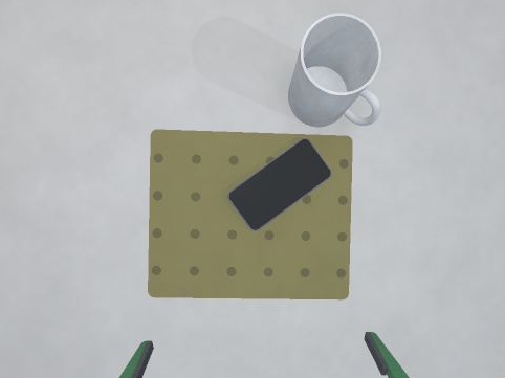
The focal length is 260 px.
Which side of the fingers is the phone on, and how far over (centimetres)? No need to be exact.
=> 4 cm to the right
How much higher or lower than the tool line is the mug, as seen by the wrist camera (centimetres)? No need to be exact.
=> 15 cm up
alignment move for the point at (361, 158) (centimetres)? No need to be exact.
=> 16 cm to the right; 3 cm up
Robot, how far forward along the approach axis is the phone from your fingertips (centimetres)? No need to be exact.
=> approx. 27 cm
